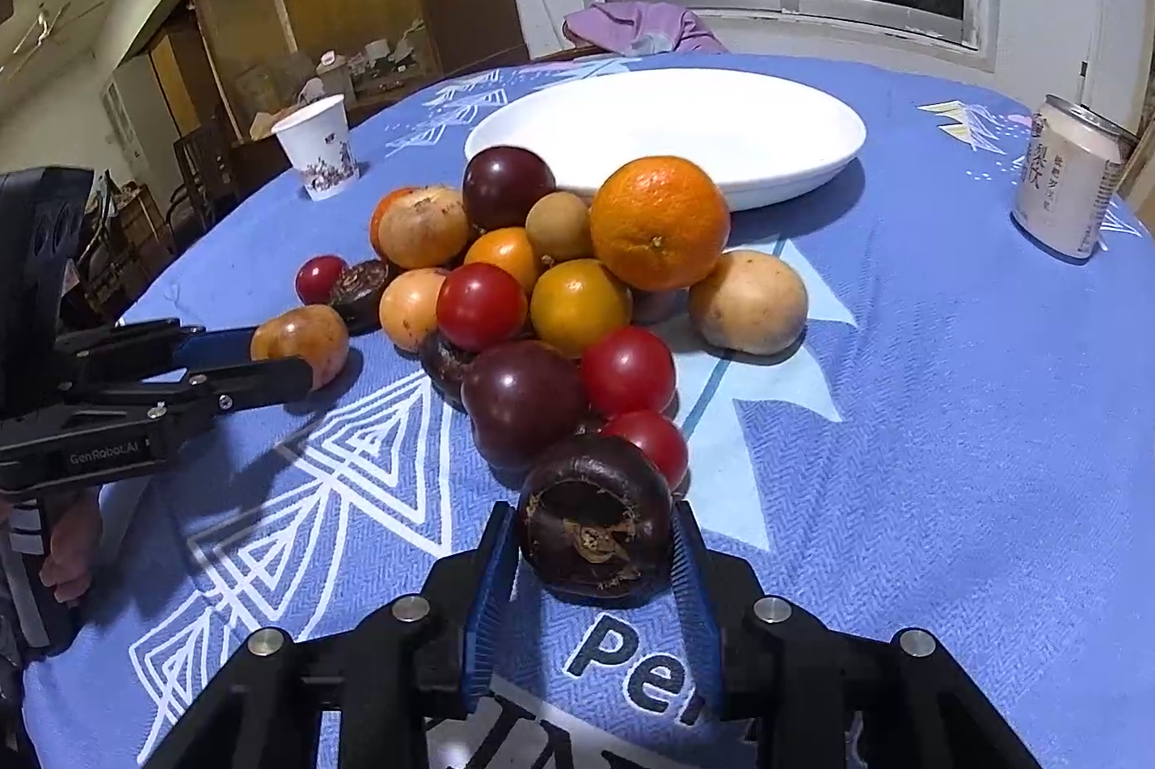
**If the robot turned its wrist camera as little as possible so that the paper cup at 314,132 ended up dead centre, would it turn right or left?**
left

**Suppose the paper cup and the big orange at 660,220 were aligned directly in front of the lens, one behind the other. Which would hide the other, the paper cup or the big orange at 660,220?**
the big orange

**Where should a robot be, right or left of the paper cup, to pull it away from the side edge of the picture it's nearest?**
right

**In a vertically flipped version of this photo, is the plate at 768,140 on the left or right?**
right

